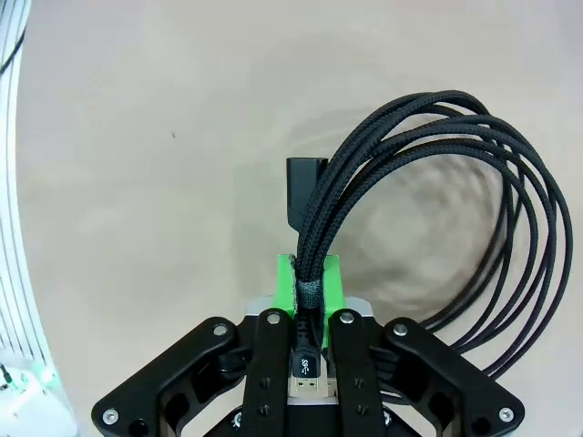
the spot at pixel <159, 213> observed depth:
18.9 cm.
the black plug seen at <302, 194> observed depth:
14.5 cm.
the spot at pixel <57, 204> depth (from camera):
19.0 cm.
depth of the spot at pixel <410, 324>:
10.2 cm.
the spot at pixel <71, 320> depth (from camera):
21.0 cm.
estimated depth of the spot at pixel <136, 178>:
18.5 cm.
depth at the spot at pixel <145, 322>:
20.7 cm.
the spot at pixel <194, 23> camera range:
16.4 cm.
